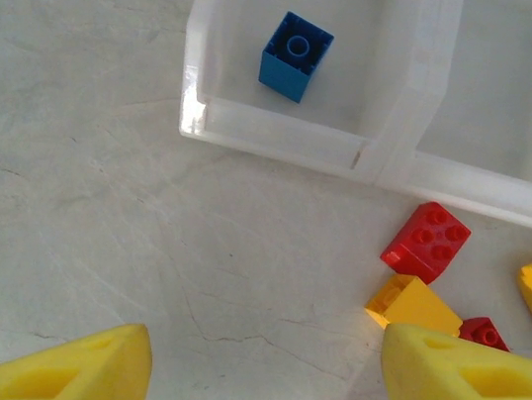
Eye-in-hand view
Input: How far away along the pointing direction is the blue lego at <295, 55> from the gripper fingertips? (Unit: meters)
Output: approximately 0.172m
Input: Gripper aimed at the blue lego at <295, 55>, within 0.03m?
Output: no
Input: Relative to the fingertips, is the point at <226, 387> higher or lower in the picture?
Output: lower
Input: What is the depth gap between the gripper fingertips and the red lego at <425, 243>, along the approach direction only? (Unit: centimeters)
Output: approximately 13.4cm
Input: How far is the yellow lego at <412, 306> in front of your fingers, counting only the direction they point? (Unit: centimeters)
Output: approximately 10.5cm
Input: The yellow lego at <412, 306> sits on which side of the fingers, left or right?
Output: right
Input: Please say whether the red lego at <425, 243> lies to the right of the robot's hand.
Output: yes
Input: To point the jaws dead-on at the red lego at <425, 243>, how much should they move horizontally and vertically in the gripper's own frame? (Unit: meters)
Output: right 0.100m; down 0.057m
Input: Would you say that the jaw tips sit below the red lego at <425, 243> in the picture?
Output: yes
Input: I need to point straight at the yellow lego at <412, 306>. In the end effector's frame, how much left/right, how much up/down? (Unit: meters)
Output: right 0.086m; down 0.082m
